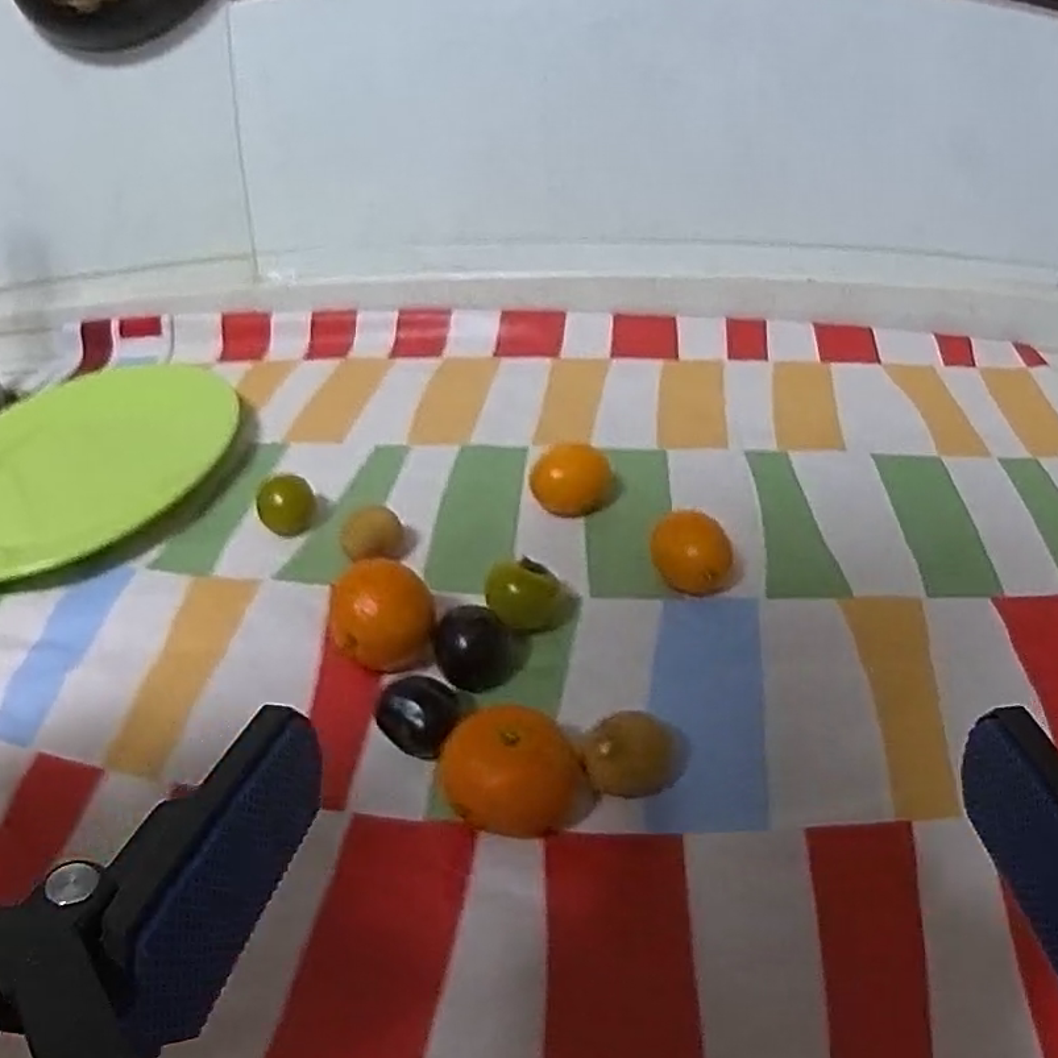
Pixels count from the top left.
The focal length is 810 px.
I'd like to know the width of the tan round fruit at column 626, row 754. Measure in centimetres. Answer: Around 2.9 centimetres, I'd say.
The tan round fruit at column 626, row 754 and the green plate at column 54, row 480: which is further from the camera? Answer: The green plate is further.
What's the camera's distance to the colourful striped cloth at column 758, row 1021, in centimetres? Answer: The colourful striped cloth at column 758, row 1021 sits about 17.8 centimetres away.
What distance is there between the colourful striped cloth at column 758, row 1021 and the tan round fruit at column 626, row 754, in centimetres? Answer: Somewhere around 8.9 centimetres.
